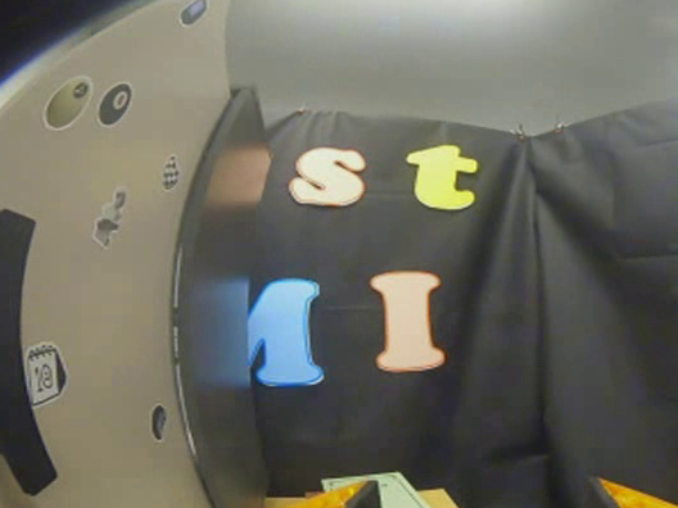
Query: i need the depth for the spot at pixel (267, 267)
Roughly is fine.
Result: 960 mm
Query: i need the depth for the spot at pixel (170, 352)
Roughly is fine.
Result: 405 mm
Query: i need the depth for the spot at pixel (428, 403)
Roughly is fine.
Result: 888 mm
Query: i need the depth for the spot at pixel (439, 425)
Roughly is fine.
Result: 873 mm
Query: i need the depth for the spot at pixel (315, 279)
Roughly is fine.
Result: 959 mm
